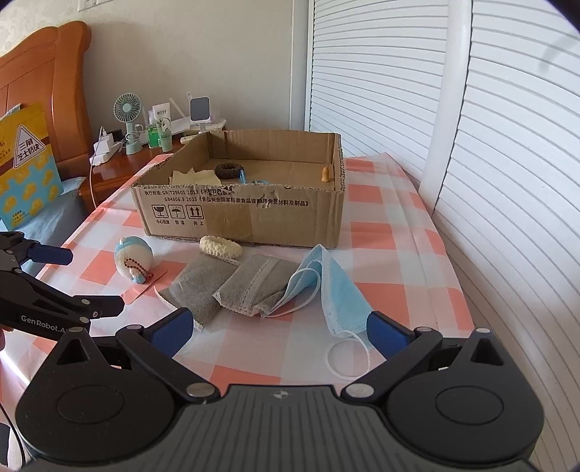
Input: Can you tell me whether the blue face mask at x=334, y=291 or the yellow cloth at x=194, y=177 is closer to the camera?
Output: Between the yellow cloth at x=194, y=177 and the blue face mask at x=334, y=291, the nearer to the camera turns out to be the blue face mask.
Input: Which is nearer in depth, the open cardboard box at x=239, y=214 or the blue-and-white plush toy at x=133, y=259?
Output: Out of the open cardboard box at x=239, y=214 and the blue-and-white plush toy at x=133, y=259, closest to the camera is the blue-and-white plush toy.
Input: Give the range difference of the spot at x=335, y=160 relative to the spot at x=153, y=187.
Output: The additional distance from the camera to the spot at x=335, y=160, beyond the spot at x=153, y=187, is 11.6 cm.
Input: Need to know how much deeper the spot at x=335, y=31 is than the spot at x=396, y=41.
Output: From the viewpoint, the spot at x=335, y=31 is farther than the spot at x=396, y=41 by approximately 21.2 cm.
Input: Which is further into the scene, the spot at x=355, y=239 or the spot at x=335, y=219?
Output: Out of the spot at x=355, y=239 and the spot at x=335, y=219, the one further from the camera is the spot at x=355, y=239.
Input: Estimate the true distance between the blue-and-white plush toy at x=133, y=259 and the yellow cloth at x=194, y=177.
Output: The blue-and-white plush toy at x=133, y=259 and the yellow cloth at x=194, y=177 sit about 20.0 cm from each other.
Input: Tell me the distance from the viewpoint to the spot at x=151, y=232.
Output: The camera sees the spot at x=151, y=232 at a depth of 32.0 cm.
